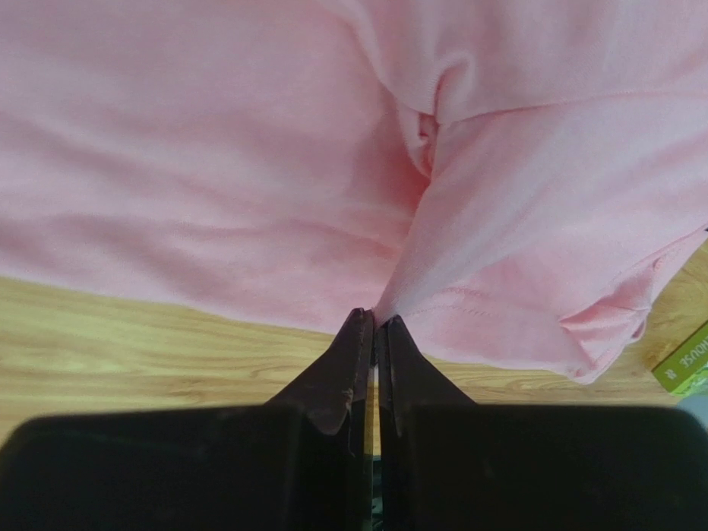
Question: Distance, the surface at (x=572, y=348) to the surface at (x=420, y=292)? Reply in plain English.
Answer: A straight line from the surface at (x=572, y=348) to the surface at (x=420, y=292) would be 14.9 centimeters long.

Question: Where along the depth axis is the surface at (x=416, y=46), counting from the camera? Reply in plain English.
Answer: The camera sees the surface at (x=416, y=46) at a depth of 13.7 centimeters.

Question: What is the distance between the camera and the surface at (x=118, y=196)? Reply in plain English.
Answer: From the viewpoint of this photo, the surface at (x=118, y=196) is 14.0 centimeters away.

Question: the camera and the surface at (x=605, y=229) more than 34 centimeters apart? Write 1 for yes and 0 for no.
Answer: 0

